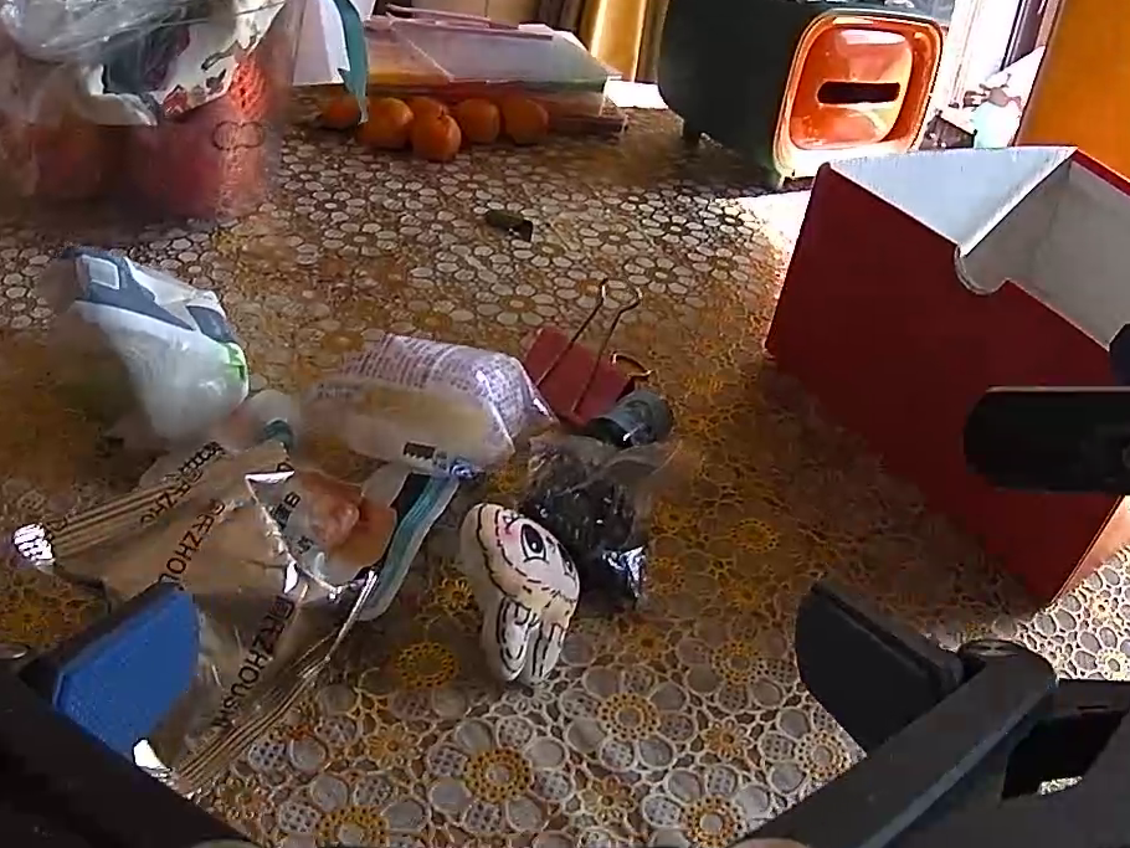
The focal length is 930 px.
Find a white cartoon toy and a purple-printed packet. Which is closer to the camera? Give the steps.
White cartoon toy: pixel (514, 591), depth ≈ 28.5 cm
Purple-printed packet: pixel (421, 396), depth ≈ 32.8 cm
Depths: 28.5 < 32.8
Answer: white cartoon toy
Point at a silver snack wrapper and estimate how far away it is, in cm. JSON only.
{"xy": [209, 548], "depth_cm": 26.7}
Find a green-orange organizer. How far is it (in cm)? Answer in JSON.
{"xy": [809, 75], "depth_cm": 60.9}
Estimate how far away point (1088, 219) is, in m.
0.54
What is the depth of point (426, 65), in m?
0.67
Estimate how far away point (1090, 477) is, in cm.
14.0
